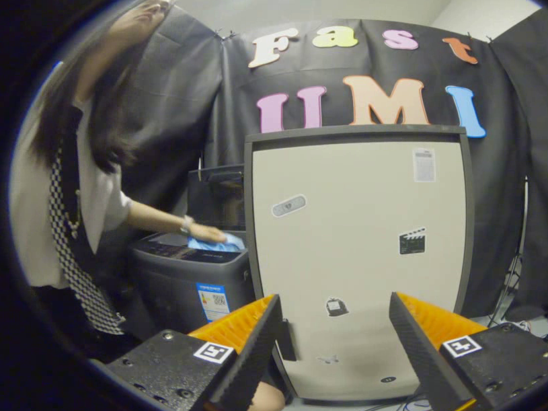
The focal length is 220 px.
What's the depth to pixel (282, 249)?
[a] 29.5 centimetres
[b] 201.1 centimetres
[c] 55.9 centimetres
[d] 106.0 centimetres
[a]

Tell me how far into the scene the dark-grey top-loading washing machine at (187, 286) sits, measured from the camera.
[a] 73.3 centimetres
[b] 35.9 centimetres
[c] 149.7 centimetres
[b]

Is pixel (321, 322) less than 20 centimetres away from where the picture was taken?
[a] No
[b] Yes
[a]

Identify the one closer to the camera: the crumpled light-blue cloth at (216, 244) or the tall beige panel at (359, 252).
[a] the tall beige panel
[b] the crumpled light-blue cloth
[a]

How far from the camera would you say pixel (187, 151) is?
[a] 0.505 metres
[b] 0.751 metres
[b]

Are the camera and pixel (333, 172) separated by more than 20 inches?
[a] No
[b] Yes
[a]

